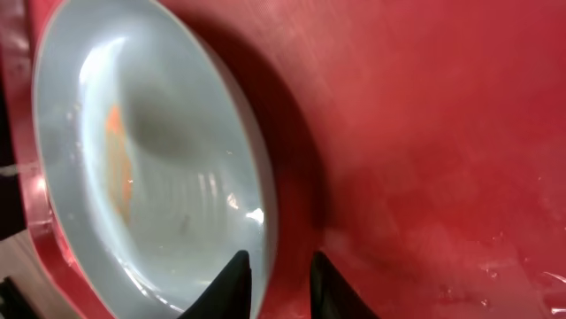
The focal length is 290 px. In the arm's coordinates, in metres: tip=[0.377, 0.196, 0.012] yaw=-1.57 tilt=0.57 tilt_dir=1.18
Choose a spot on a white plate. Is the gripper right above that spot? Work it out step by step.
White plate: pixel (122, 58)
Where the gripper would land: (305, 239)
Error right in the picture ≈ -0.103 m
Error up in the picture ≈ 0.072 m
Picture right, in the arm's axes = (cos(yaw), sin(yaw)) = (cos(-1.57), sin(-1.57)) = (0.001, -1.000)
Picture up, in the arm's axes = (-sin(yaw), cos(yaw)) = (1.000, 0.001)
Move = error right × picture right + error up × picture up = -0.103 × (0.001, -1.000) + 0.072 × (1.000, 0.001) = (0.072, 0.103) m
New position = tip + move = (0.377, 0.196) + (0.072, 0.103) = (0.449, 0.299) m
Distance to move = √(0.072² + 0.103²) = 0.126 m
Lined up (within 0.02 m)? 0.126 ≥ 0.02, so no
